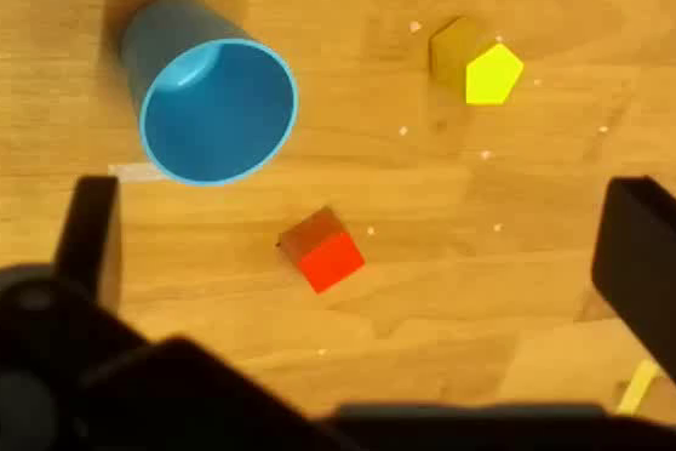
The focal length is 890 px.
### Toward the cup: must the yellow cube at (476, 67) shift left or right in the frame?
Left

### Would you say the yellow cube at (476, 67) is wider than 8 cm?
No

